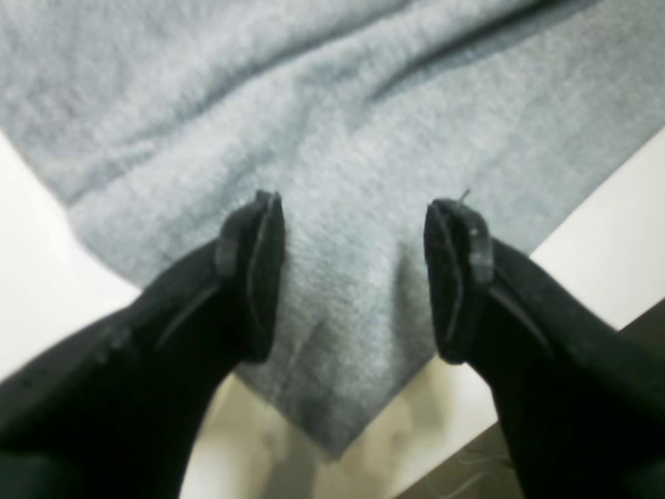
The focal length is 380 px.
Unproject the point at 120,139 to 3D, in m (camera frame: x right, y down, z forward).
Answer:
(-0.081, -0.042, 0.151)

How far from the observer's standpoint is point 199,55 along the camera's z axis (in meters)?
0.151

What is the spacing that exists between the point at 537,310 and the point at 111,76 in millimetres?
166

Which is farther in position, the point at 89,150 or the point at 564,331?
the point at 89,150

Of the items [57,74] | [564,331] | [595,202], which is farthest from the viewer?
[595,202]

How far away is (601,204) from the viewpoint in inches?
7.96

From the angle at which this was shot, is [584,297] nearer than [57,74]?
No

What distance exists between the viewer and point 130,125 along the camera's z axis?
151 millimetres

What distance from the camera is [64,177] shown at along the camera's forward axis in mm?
149

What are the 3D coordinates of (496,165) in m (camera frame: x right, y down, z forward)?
(0.082, -0.042, 0.183)

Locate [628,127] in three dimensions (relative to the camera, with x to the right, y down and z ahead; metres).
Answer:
(0.163, -0.067, 0.195)

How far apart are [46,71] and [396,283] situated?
0.160m

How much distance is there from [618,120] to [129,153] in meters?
0.240

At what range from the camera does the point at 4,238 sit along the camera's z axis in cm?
14.9

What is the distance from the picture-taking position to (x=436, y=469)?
0.196 metres

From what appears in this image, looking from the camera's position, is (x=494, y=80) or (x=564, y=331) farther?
(x=494, y=80)

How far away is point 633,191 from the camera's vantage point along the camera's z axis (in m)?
0.206

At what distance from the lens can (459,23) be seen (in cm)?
16.4

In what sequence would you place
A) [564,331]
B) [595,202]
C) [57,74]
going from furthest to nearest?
[595,202], [57,74], [564,331]

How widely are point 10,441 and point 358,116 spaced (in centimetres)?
15.6

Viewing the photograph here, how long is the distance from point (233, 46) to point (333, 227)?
82 mm

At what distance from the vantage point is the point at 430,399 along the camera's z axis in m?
0.192

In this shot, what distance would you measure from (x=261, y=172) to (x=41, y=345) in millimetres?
110
